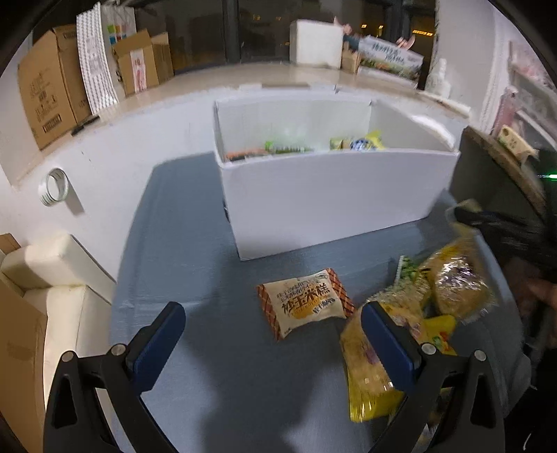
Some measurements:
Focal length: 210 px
- Estimate the distance that separates the yellow noodle-like packet near (x=366, y=387) and the open white box near (x=331, y=195). No need to be exact.
- 17 cm
- What is the distance between the camera and the yellow noodle-like packet near (x=366, y=387)? No need to be exact.
- 13 cm
- Estimate the camera's range to the open white box near (x=331, y=195). No need to be exact.
- 18 cm
- Camera-to-point at (x=262, y=166) range? No need to be exact.
- 14 cm
- Which lies at a shorter distance from the camera: the point at (x=425, y=185) or the point at (x=336, y=376)?
- The point at (x=336, y=376)
- i need the depth for the point at (x=407, y=218)
No need to be exact.
- 25 cm
- Depth estimate for the point at (x=204, y=162), please. No need to be exact.
- 36 cm
